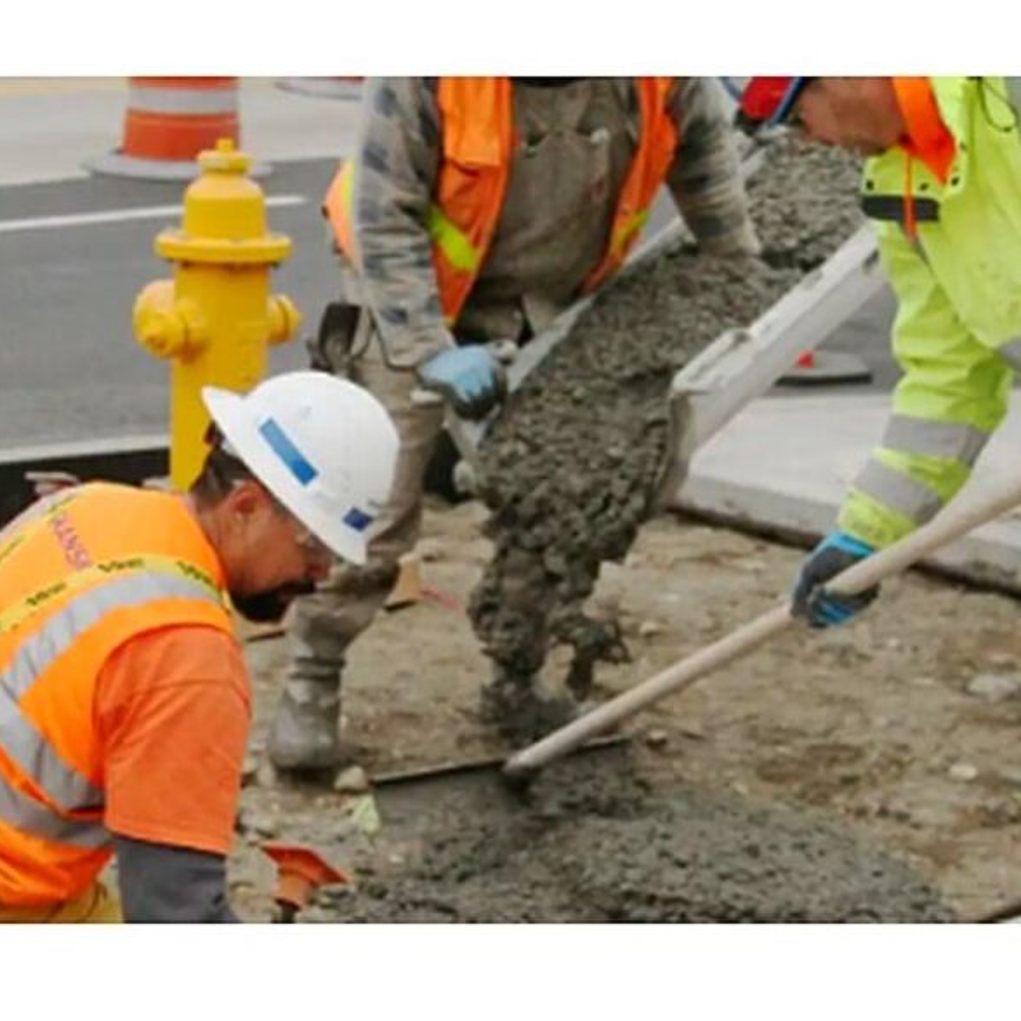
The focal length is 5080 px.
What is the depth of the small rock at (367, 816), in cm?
1102.8
